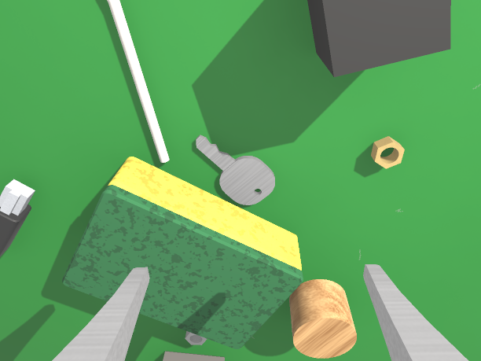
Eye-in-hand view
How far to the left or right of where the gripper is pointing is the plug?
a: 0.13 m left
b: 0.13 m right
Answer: a
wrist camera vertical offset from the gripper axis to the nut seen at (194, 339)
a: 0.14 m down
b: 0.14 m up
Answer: a
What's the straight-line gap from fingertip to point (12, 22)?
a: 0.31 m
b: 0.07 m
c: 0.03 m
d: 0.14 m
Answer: d
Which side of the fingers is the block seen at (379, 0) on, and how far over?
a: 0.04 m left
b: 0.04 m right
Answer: b
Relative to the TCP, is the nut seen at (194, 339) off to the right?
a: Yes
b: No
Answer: b
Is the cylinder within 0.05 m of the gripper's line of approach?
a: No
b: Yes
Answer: a
